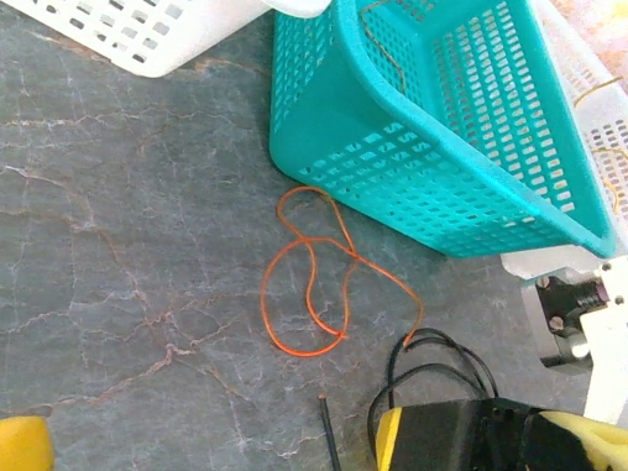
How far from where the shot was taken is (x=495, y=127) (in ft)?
1.453

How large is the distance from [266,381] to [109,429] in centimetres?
8.0

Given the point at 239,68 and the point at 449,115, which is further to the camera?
the point at 449,115

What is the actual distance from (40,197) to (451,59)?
1.424 ft

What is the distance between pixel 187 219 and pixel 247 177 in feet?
0.184

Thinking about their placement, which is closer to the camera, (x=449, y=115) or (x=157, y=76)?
(x=157, y=76)

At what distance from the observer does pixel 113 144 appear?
23.5 centimetres

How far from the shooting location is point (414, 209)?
32.3 centimetres

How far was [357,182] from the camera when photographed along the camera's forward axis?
298mm

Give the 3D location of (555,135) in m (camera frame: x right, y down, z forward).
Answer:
(0.192, -0.079, 0.403)

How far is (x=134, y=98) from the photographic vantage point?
256 mm

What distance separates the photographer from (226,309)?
0.239 m

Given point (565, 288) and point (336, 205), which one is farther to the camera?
point (336, 205)

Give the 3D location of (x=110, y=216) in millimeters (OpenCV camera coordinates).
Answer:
(-94, -9, 218)

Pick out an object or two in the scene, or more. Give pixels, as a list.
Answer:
- thin orange cable (298,354)

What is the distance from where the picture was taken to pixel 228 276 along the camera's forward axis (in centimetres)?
24.9

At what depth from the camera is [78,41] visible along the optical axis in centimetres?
23.9

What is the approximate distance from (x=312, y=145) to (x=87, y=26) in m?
0.126
